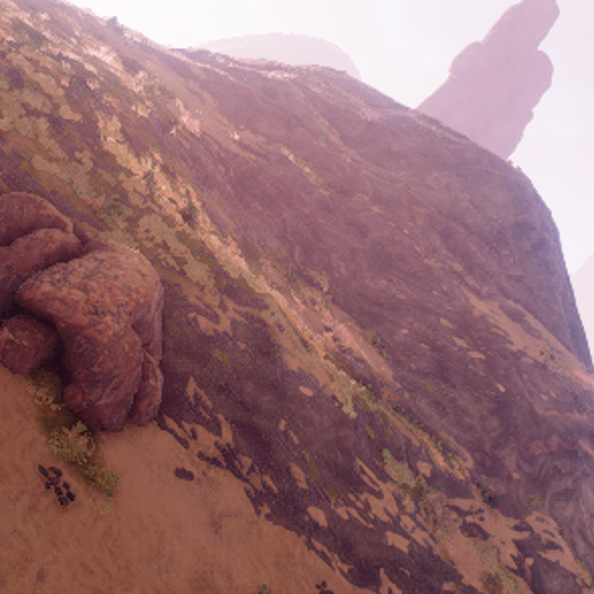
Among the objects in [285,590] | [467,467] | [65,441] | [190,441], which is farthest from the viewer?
[467,467]

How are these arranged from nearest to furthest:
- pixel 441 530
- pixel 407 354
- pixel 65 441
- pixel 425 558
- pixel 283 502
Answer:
pixel 65 441 < pixel 283 502 < pixel 425 558 < pixel 441 530 < pixel 407 354

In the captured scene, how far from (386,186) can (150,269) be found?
26.9 metres

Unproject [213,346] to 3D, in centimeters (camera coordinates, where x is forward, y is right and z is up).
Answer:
(1704, -228, -127)

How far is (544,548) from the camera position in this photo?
23.7 m

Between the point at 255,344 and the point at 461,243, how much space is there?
2508cm

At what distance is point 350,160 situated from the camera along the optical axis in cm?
3977

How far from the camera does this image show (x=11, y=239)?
13.6 meters

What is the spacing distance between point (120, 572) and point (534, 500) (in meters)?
19.8

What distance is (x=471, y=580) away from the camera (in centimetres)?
1943

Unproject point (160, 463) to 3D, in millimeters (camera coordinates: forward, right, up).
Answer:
(13251, -2845, -3383)

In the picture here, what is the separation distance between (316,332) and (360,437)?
17.8ft

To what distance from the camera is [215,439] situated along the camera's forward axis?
15.2m

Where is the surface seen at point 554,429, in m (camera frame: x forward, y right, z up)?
(29.28, 10.60, -5.43)

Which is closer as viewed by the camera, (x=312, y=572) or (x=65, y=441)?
(x=65, y=441)

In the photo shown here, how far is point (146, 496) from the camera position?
12.2 meters

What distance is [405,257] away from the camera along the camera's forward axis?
34377mm

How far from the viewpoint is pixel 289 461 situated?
16.8 metres

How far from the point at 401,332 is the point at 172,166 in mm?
12332

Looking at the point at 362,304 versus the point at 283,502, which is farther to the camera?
the point at 362,304

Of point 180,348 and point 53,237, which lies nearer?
point 53,237

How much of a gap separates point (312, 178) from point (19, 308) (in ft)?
78.1

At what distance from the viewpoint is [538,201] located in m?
51.6
